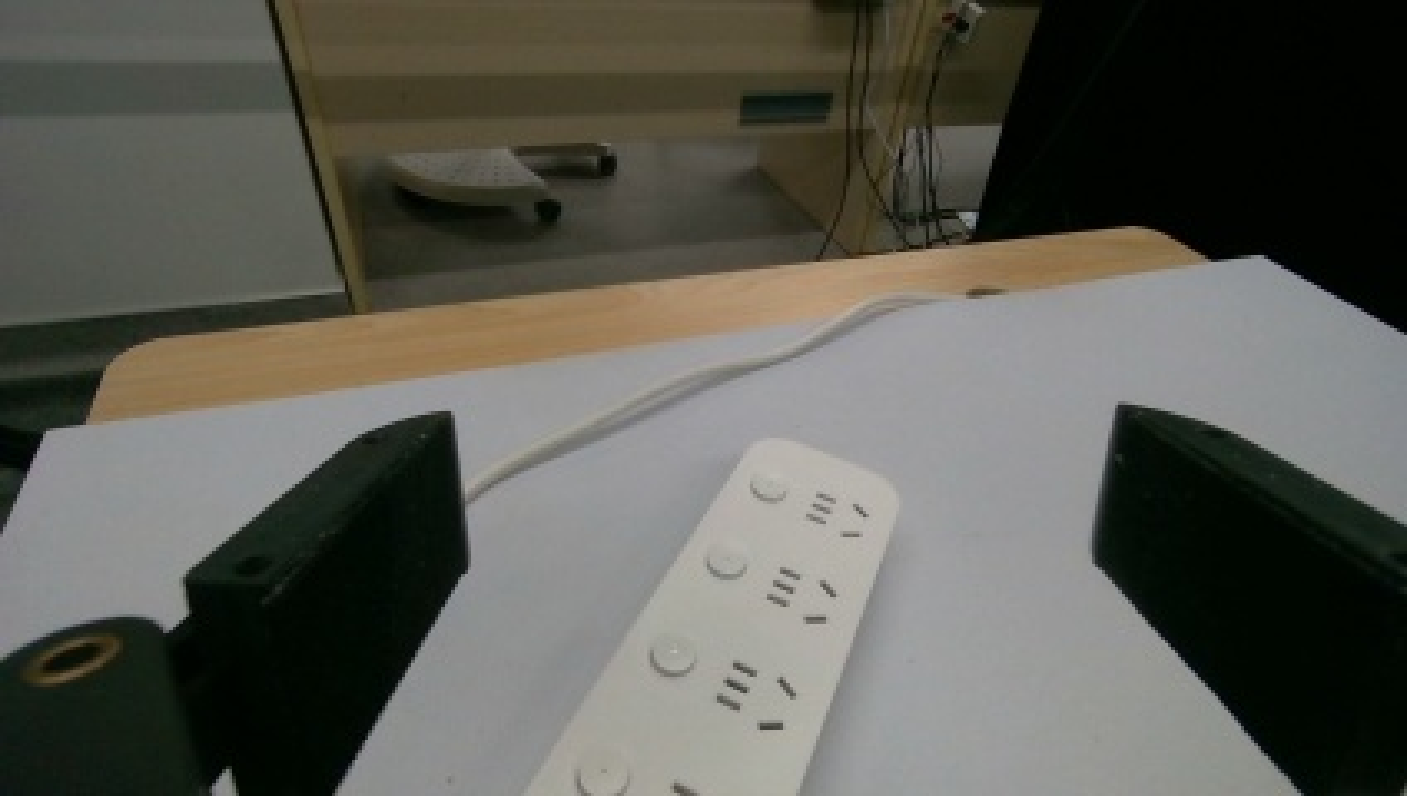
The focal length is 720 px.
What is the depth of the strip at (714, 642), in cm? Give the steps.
Real size: about 6.7 cm
Endpoints: (648, 600), (823, 713)
Size in pixels = sqrt((823 - 648)^2 + (713 - 600)^2) = 208 px
Distance = focal length * real size / size in pixels = 720 * 6.7 / 208 = 23.2 cm
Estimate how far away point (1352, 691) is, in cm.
6.3
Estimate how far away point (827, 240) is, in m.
1.826
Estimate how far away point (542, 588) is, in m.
0.278
